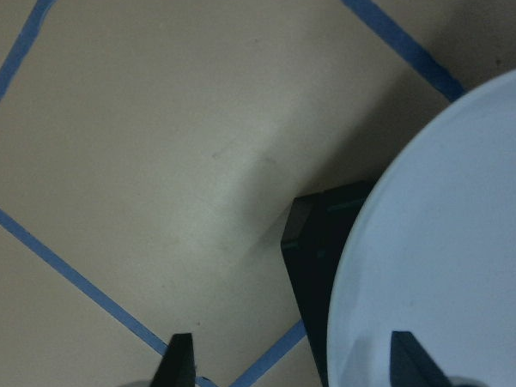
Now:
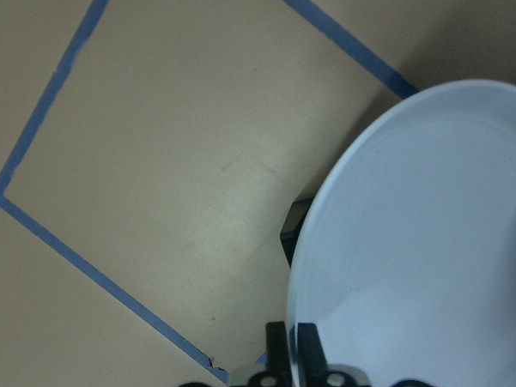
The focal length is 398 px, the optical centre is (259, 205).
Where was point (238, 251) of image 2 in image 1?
[228, 251]
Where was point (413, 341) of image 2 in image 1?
hidden
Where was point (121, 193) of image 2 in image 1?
[96, 179]
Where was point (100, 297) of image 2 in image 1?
[72, 295]
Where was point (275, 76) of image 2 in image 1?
[279, 48]
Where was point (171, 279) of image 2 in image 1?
[151, 278]
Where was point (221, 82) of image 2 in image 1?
[214, 53]
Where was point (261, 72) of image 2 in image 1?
[262, 43]
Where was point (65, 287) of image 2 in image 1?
[32, 282]
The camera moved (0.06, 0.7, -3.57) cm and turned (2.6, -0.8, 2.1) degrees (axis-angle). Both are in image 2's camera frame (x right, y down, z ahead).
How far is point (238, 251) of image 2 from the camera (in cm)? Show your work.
Same point in image 1: (228, 251)
Lens distortion: small
Without the rotation = (228, 251) rotated by (-2.6, 0.8, -2.1) degrees = (235, 270)
Shift in y = 270 - 251 = 19 px
Pixels from centre = 270 - 205 = 65 px
Depth = (focal length * move down - pixels from centre * move ahead) / shift = (398 * 0.7 - 65 * (-3.57)) / 19 = (278.6 - (-232.05)) / 19 = 510.65 / 19 = 26.9 cm
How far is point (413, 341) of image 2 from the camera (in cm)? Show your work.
Same point in image 1: hidden, so can't triangulate
Estimated depth ~ 21.5 cm
